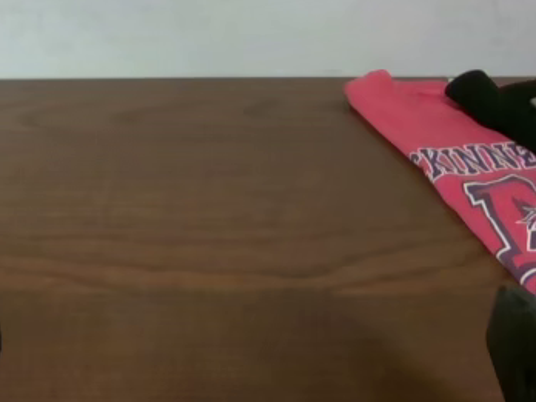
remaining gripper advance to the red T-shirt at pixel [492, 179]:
28.8 cm.
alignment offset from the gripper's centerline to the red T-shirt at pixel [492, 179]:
Right: 20.5 cm, down: 12.1 cm.
